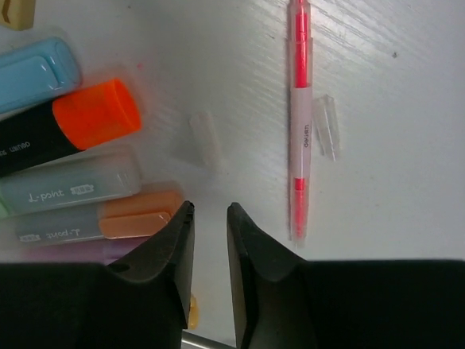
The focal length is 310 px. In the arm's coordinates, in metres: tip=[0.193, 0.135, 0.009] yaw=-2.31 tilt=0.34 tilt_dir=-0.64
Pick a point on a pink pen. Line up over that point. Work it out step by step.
Pink pen: at (301, 42)
Spot straight below the gripper: (212, 179)
Gap right in the picture ~ 0.038 m
Gap up in the picture ~ 0.073 m
Picture right, in the arm's axes = (cos(yaw), sin(yaw)) = (cos(-2.31), sin(-2.31)) = (-0.674, -0.739)
Picture up, in the arm's axes = (-sin(yaw), cos(yaw)) = (0.739, -0.674)
Move = gap right * picture right + gap up * picture up = 0.038 * (-0.674, -0.739) + 0.073 * (0.739, -0.674) = (0.028, -0.077) m
Target = tip + move = (0.193, 0.135) + (0.028, -0.077) = (0.221, 0.058) m
Length of the move = sqrt(0.028**2 + (-0.077)**2) = 0.082 m
Lined up before moving (within 0.02 m)? 0.082 >= 0.02, so no
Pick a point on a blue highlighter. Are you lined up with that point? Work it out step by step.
Blue highlighter: at (25, 76)
Spot straight below the gripper: (212, 179)
Gap right in the picture ~ -0.077 m
Gap up in the picture ~ 0.061 m
Picture right, in the arm's axes = (cos(yaw), sin(yaw)) = (cos(-2.31), sin(-2.31)) = (-0.674, -0.739)
Picture up, in the arm's axes = (-sin(yaw), cos(yaw)) = (0.739, -0.674)
Move = gap right * picture right + gap up * picture up = -0.077 * (-0.674, -0.739) + 0.061 * (0.739, -0.674) = (0.097, 0.016) m
Target = tip + move = (0.193, 0.135) + (0.097, 0.016) = (0.290, 0.151) m
Length of the move = sqrt(0.097**2 + 0.016**2) = 0.098 m
Lined up (within 0.02 m)? 0.098 >= 0.02, so no
